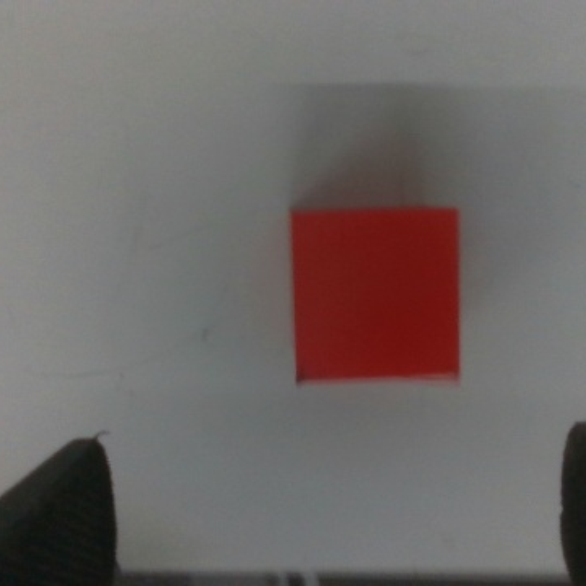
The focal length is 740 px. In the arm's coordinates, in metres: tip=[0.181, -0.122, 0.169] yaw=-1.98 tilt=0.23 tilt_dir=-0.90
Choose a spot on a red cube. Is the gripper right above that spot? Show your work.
Red cube: pixel (375, 295)
Spot straight below the gripper: (299, 357)
Offset right in the image ≈ 0.021 m
Offset up in the image ≈ 0.016 m
Image right, in the arm's axes = (cos(yaw), sin(yaw)) = (cos(-1.98), sin(-1.98)) = (-0.398, -0.917)
Image up, in the arm's axes = (-sin(yaw), cos(yaw)) = (0.917, -0.398)
Move = offset right × image right + offset up × image up = 0.021 × (-0.398, -0.917) + 0.016 × (0.917, -0.398) = (0.006, -0.026) m
New position = tip + move = (0.181, -0.122) + (0.006, -0.026) = (0.187, -0.148) m
Length of the move = √(0.006² + (-0.026)²) = 0.027 m
Lined up (within 0.02 m)? 0.027 ≥ 0.02, so no
